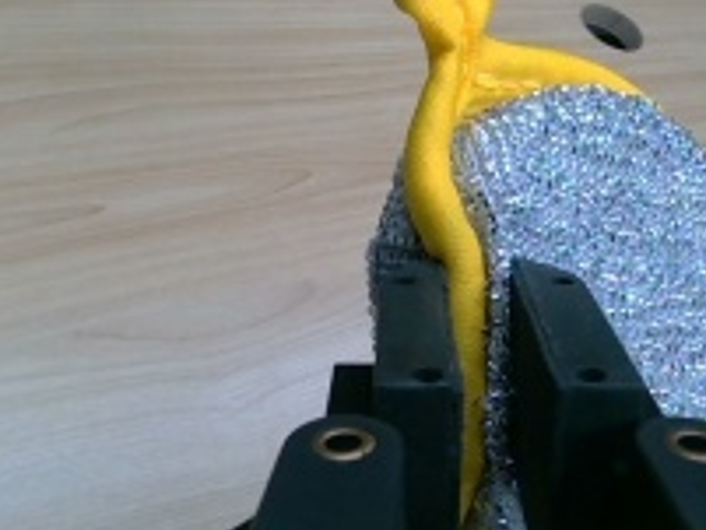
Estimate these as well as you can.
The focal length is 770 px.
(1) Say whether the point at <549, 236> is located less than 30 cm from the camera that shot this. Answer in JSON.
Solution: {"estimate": true}
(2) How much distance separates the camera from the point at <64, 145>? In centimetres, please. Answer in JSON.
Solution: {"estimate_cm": 34.8}
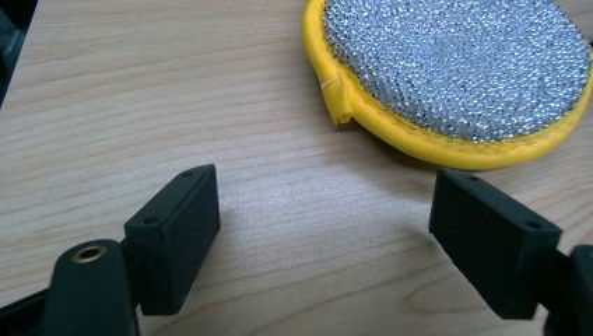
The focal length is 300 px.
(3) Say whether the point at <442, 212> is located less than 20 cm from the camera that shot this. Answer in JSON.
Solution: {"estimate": true}
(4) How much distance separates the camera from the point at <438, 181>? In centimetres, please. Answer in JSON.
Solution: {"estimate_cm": 9.0}
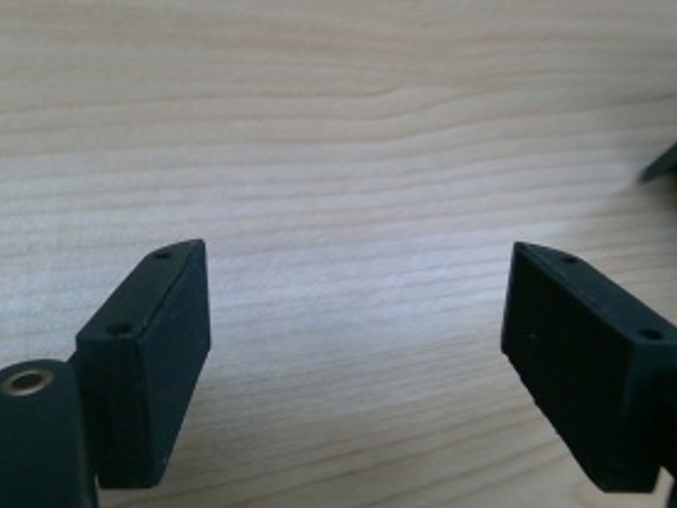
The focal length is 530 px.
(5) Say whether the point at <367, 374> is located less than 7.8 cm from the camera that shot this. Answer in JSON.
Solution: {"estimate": false}
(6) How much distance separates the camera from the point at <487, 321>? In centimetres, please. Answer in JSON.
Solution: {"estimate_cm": 15.0}
